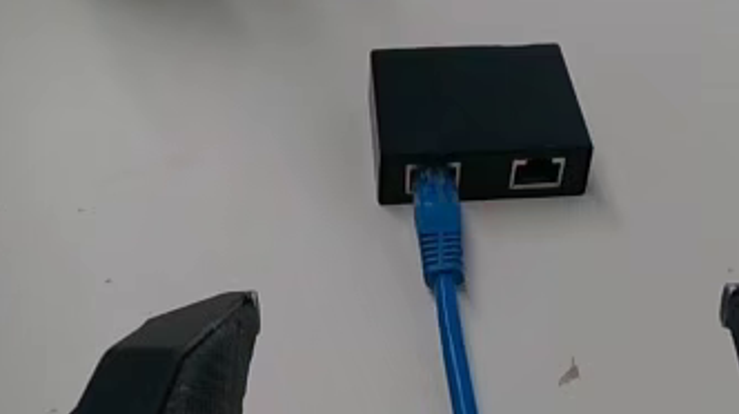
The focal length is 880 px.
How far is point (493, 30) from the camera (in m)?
0.29
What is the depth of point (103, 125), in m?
0.26
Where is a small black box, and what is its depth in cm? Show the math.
Position in the image: (484, 110)
Opposite edges: (375, 127), (581, 117)
Apparent size = sqrt((581 - 375)^2 + (127 - 117)^2) = 206 px
True size ≈ 5.5 cm
Depth = focal length * true size / apparent size = 880 * 5.5 / 206 = 23.5 cm
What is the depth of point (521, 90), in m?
0.24
